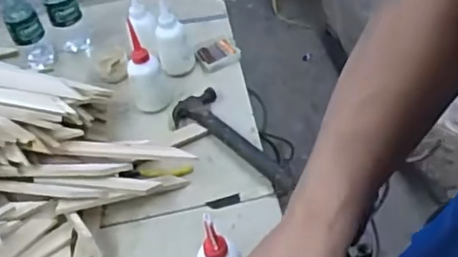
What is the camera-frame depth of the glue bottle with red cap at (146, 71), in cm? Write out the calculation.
Opposite edges: (126, 17), (161, 110)
Actual size across the line of sight ≈ 16.4 cm
Size in the image = √((161 − 126)² + (110 − 17)²) = 99 px
Focal length ≈ 570 px
Distance = focal length × actual size ÷ size in the image = 570 × 16.4 ÷ 99 = 94.4 cm
